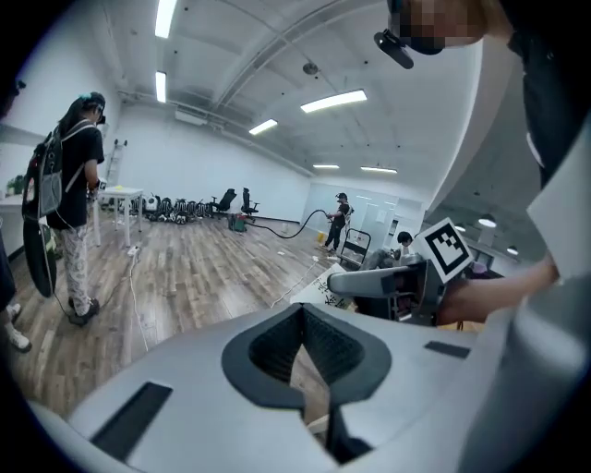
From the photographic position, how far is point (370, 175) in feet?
16.605

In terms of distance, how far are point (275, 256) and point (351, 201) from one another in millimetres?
4482

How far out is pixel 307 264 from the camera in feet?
8.207

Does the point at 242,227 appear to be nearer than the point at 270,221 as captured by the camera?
Yes

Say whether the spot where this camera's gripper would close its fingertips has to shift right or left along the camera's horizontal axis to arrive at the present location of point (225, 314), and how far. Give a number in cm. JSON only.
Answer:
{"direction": "left", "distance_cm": 61.4}

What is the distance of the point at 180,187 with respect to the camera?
11.242ft

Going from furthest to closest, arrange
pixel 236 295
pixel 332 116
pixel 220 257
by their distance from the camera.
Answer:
pixel 332 116, pixel 220 257, pixel 236 295

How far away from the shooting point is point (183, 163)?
10.733ft

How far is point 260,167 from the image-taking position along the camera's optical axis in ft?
16.688

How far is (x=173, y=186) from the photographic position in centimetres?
325.9

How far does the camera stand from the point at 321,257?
122.07 inches

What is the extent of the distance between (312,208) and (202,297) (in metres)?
6.181

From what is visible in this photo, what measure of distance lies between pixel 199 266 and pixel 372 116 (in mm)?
4703

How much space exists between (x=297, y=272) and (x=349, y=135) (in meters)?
4.445

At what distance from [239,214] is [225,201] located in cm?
142.6

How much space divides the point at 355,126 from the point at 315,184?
358.3cm

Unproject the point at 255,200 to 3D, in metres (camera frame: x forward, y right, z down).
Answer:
(5.336, -1.681, -1.384)

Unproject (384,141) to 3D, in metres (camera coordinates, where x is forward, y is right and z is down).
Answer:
(3.446, 2.702, -2.891)

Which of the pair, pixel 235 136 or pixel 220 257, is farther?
pixel 235 136

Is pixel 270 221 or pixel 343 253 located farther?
pixel 270 221

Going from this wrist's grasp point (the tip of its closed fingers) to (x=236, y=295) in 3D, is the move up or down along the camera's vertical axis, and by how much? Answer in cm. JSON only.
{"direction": "down", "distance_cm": 56.0}

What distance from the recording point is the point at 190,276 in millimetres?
1292

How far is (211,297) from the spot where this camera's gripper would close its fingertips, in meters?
1.416

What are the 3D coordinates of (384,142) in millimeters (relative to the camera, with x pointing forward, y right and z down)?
(3501, 2737, -2900)

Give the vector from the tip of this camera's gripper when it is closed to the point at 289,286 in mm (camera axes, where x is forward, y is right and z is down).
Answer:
(1579, -109, 604)

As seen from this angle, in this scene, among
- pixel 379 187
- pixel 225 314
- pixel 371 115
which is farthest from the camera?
pixel 379 187

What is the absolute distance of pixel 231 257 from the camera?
2.015 metres
